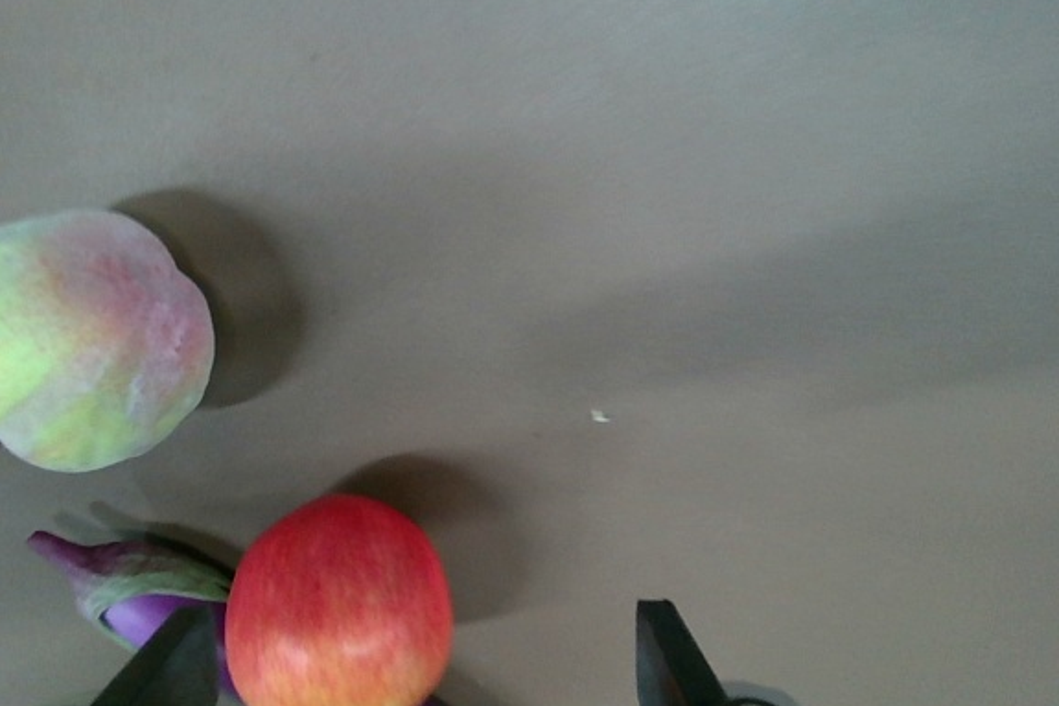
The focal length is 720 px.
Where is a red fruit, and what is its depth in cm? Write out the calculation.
Position in the image: (341, 611)
Opposite edges: (255, 544), (423, 699)
Size in the image = √((423 − 255)² + (699 − 544)²) = 229 px
Physical size ≈ 7.6 cm
Distance from the camera = focal length × physical size / size in the image = 720 × 7.6 / 229 = 23.9 cm
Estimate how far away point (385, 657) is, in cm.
22.5
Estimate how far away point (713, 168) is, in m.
0.221
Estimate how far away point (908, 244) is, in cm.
22.5
